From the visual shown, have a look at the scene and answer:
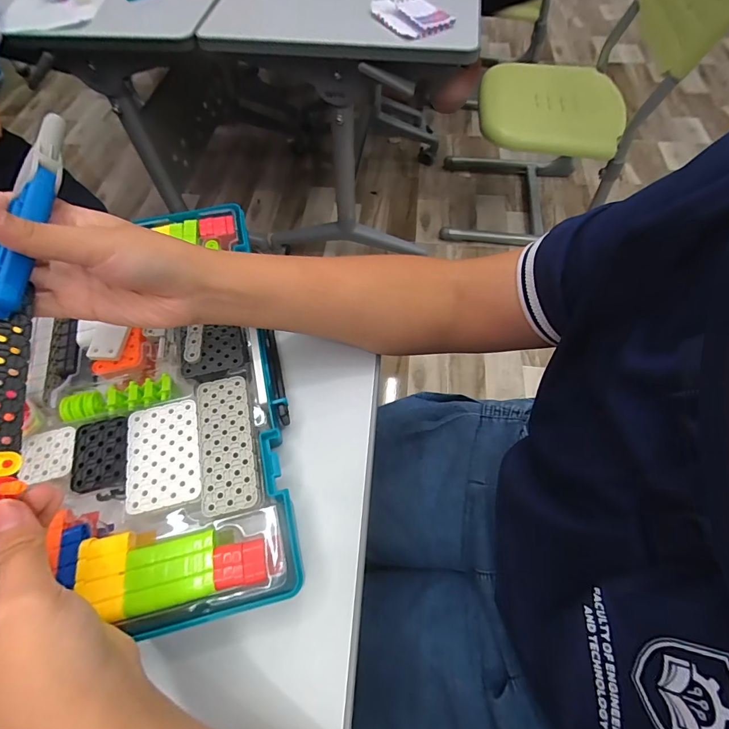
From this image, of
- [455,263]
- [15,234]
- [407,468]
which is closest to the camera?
[15,234]

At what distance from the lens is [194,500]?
261mm

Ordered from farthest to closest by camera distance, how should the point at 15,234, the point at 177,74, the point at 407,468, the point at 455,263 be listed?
1. the point at 177,74
2. the point at 407,468
3. the point at 455,263
4. the point at 15,234

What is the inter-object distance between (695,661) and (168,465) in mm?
315

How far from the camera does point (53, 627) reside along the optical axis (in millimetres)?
164

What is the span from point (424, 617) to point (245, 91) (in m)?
1.53

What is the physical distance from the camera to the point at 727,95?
4.083ft

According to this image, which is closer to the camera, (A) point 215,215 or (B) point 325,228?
(A) point 215,215

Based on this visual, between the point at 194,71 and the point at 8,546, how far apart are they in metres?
1.27

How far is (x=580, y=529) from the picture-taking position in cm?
25.9

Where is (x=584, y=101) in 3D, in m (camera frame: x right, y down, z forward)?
(0.510, -0.611, 0.887)

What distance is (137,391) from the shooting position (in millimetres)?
304

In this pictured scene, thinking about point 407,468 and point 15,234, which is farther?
point 407,468

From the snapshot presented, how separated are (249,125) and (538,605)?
1528 mm

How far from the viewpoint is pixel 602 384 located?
0.837ft

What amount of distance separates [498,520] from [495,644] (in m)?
0.11

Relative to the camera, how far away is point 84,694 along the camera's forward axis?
0.539ft

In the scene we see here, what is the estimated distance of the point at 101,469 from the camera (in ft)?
0.88

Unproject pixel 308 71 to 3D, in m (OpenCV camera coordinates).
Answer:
(-0.100, -0.525, 0.668)

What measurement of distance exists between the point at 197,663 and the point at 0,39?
100.0 centimetres

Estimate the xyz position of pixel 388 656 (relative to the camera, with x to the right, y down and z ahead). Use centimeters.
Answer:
(2.2, 27.7, 37.1)

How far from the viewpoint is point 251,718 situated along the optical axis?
0.24m
